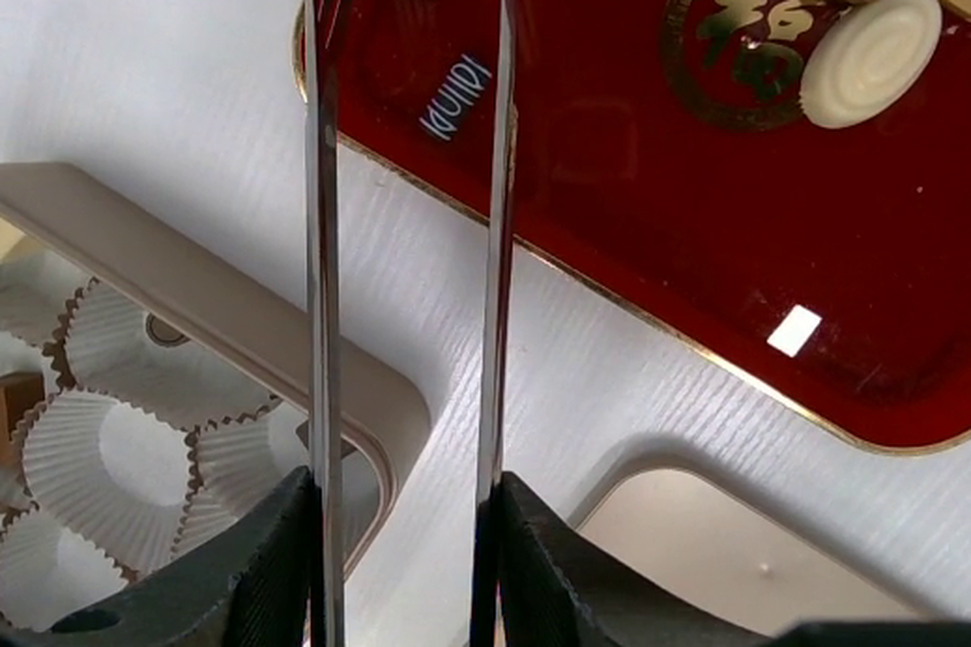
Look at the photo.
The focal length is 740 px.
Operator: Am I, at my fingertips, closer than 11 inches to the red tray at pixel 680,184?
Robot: Yep
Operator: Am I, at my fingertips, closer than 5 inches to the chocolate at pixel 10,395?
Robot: Nope
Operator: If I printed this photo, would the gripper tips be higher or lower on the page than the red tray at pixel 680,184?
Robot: Lower
